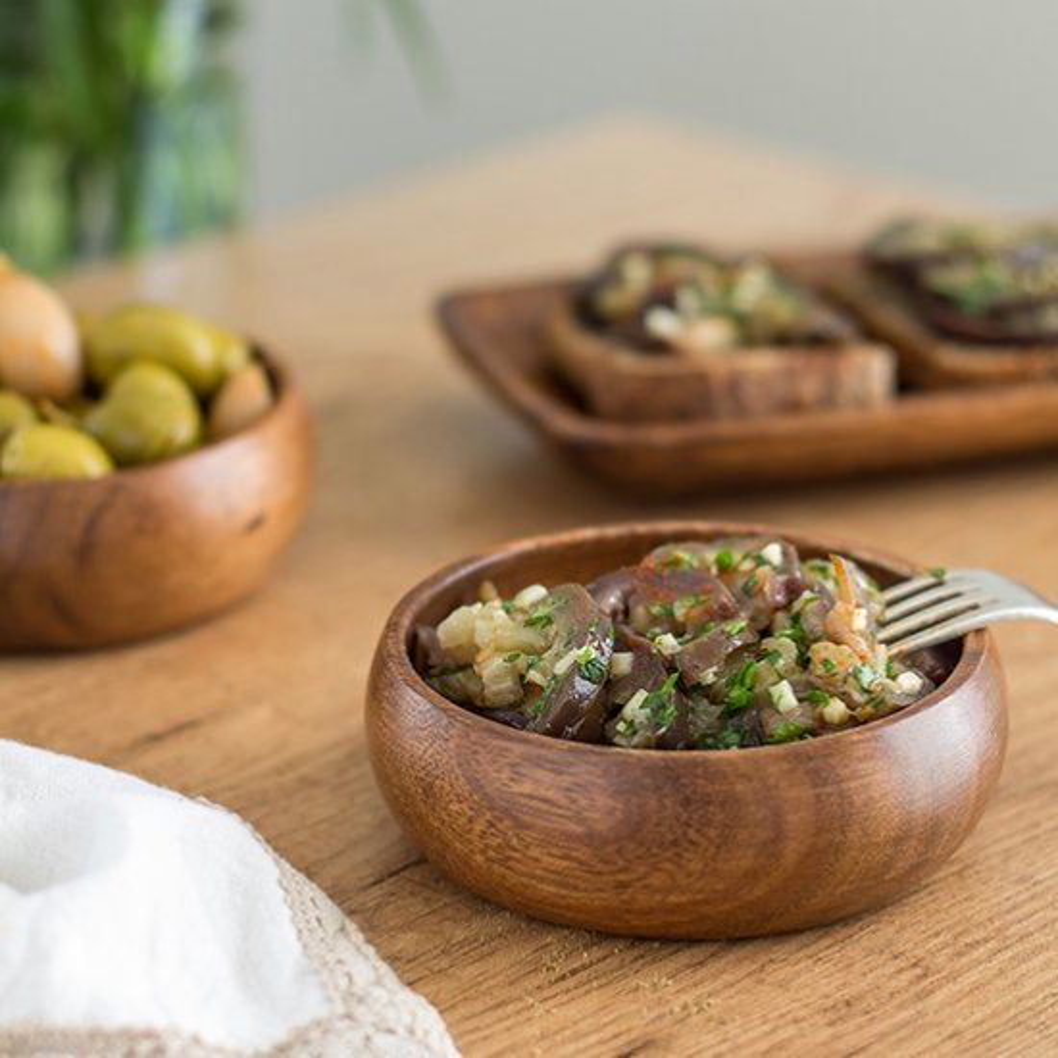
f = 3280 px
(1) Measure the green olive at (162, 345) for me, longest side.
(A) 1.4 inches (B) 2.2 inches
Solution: (A) 1.4 inches
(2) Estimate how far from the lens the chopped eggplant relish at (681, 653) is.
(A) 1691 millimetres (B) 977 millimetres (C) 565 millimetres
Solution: (C) 565 millimetres
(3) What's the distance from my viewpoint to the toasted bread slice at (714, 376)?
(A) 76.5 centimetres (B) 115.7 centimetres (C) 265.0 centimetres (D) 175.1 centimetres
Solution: (A) 76.5 centimetres
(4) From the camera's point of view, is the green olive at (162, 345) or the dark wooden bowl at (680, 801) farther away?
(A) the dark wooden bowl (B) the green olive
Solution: (B) the green olive
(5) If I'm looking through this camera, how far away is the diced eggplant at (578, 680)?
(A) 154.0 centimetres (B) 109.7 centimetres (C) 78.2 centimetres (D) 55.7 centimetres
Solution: (D) 55.7 centimetres
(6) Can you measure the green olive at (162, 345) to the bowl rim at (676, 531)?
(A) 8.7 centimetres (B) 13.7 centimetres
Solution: (B) 13.7 centimetres
